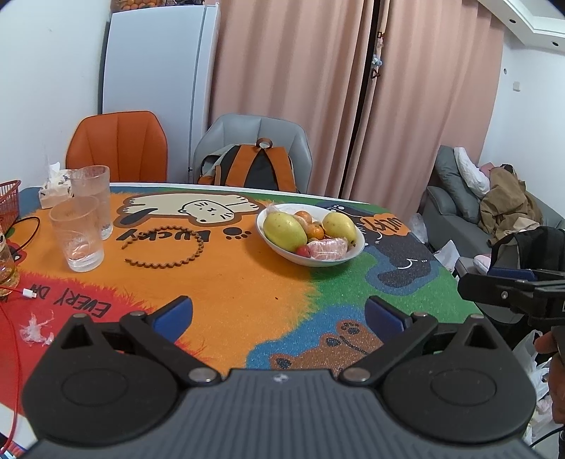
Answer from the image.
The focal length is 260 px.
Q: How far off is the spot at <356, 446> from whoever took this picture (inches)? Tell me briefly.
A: The spot at <356, 446> appears at a camera distance of 1.4 in.
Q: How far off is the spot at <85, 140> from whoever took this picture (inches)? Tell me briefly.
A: The spot at <85, 140> appears at a camera distance of 33.6 in.
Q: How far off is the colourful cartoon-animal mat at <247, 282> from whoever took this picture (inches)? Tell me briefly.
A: The colourful cartoon-animal mat at <247, 282> appears at a camera distance of 15.4 in.
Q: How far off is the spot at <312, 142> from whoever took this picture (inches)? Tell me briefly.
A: The spot at <312, 142> appears at a camera distance of 68.1 in.
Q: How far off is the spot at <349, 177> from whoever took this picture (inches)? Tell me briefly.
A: The spot at <349, 177> appears at a camera distance of 73.6 in.
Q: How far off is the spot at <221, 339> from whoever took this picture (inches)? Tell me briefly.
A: The spot at <221, 339> appears at a camera distance of 11.6 in.
